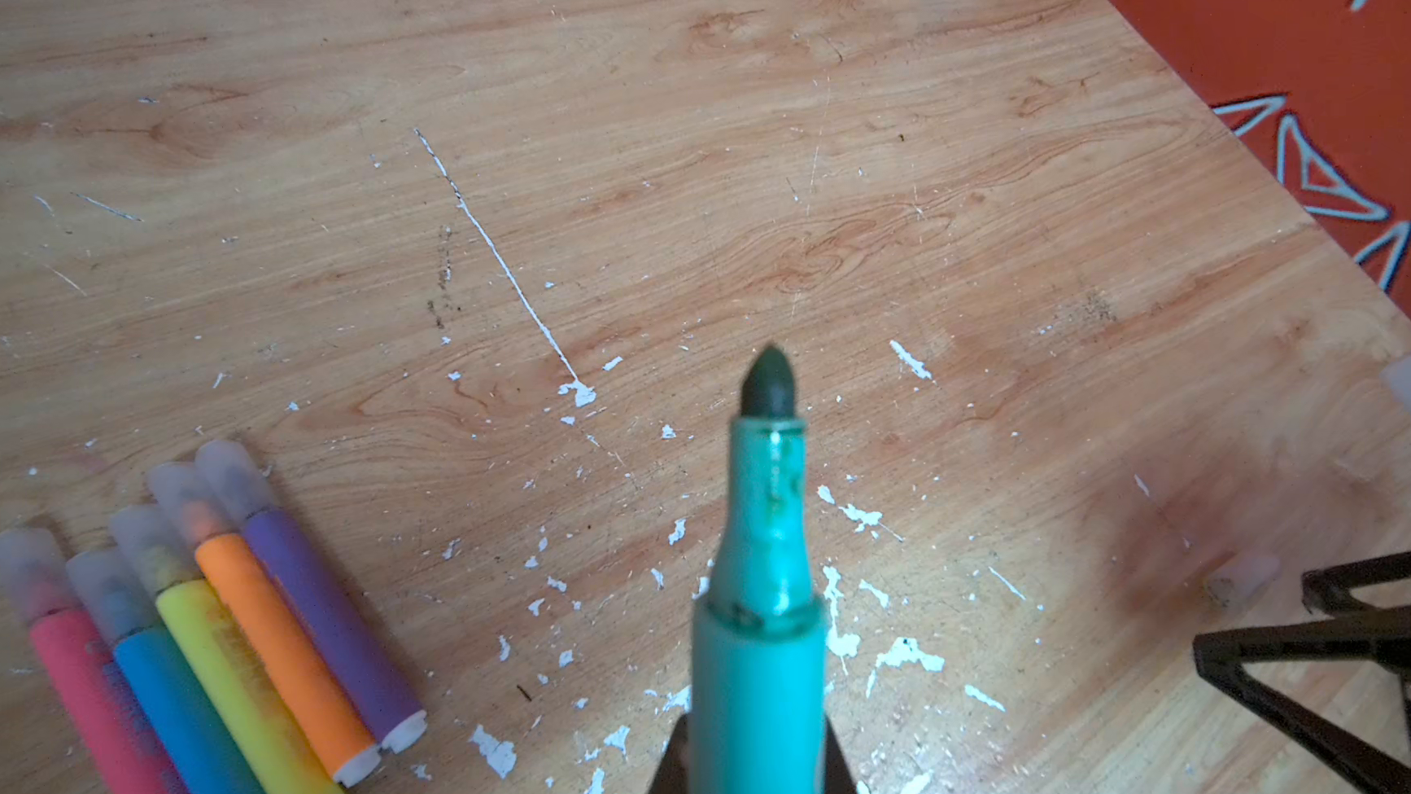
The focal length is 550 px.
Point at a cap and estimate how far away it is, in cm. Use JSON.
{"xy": [224, 462], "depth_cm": 21.3}
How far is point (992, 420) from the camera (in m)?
0.30
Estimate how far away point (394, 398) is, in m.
0.24
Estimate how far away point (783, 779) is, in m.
0.06
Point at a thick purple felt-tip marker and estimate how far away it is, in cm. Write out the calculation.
Pixel: (393, 714)
Opposite edges: (213, 440), (412, 742)
Size in the image = √((412 − 213)² + (742 − 440)²) = 362 px
True size ≈ 13.6 cm
Distance = focal length × true size / size in the image = 550 × 13.6 / 362 = 20.7 cm
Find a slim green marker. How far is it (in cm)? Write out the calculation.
Pixel: (756, 724)
Opposite edges: (692, 639), (824, 643)
Size in the image = √((824 − 692)² + (643 − 639)²) = 132 px
True size ≈ 1.4 cm
Distance = focal length × true size / size in the image = 550 × 1.4 / 132 = 5.8 cm
